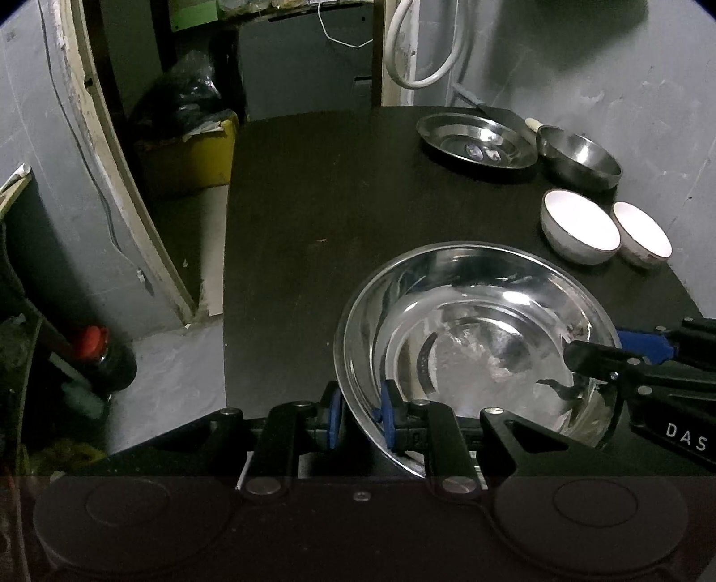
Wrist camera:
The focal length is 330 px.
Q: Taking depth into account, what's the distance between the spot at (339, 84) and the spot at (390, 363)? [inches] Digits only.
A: 42.1
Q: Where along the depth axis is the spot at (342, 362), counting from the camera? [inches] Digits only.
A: 6.2
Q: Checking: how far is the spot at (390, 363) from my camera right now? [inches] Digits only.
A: 7.3
